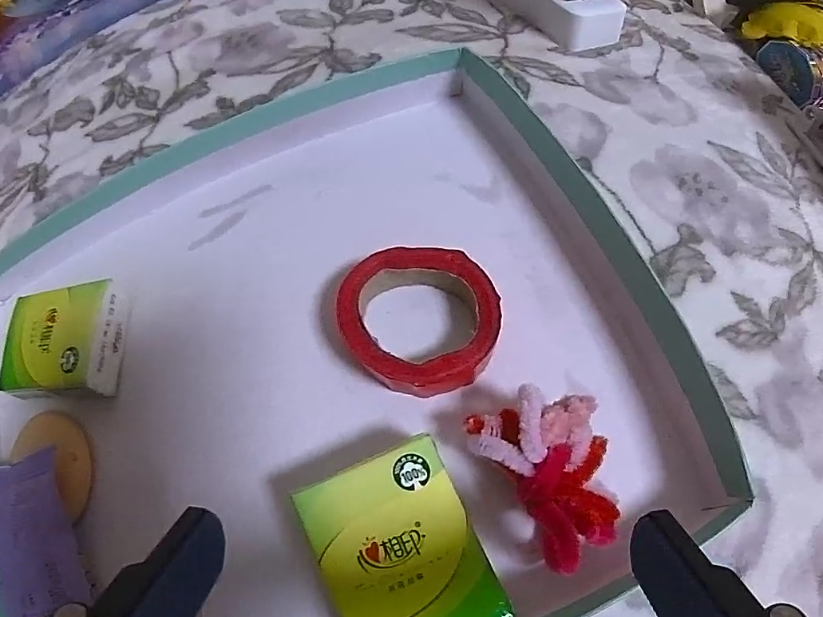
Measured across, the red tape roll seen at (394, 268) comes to 5.6 cm.
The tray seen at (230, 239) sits 19.7 cm from the camera.
